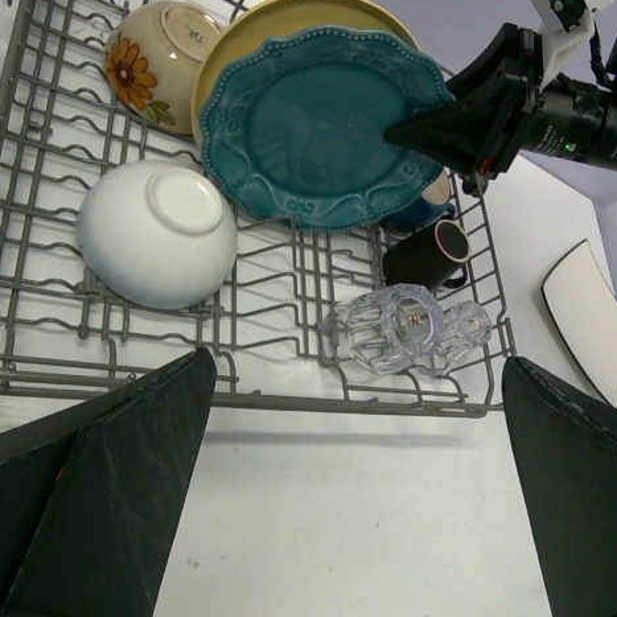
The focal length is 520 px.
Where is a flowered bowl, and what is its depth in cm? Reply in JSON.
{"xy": [157, 48], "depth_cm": 41.5}
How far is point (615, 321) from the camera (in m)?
0.850
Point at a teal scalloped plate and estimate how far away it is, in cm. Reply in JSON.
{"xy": [295, 118], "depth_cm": 40.7}
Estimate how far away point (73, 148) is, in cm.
40.6
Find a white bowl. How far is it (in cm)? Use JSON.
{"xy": [157, 233], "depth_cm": 35.3}
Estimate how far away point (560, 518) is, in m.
0.103
